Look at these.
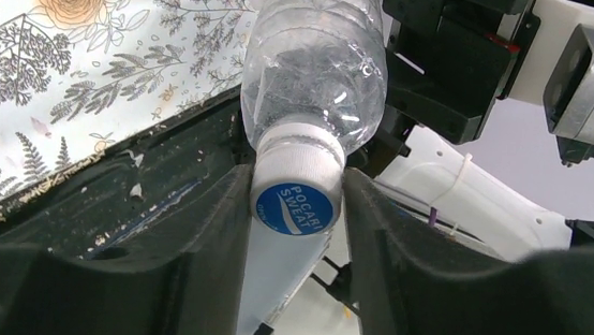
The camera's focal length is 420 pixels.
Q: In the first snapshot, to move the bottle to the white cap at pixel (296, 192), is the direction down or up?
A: down
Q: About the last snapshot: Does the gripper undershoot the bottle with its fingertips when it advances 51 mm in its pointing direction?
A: no
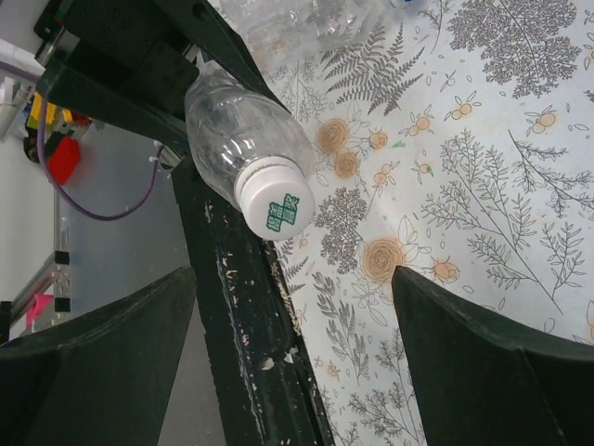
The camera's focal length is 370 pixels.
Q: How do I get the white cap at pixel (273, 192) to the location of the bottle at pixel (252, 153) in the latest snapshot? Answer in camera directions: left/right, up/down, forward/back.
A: 11 mm left; 20 mm up; 24 mm forward
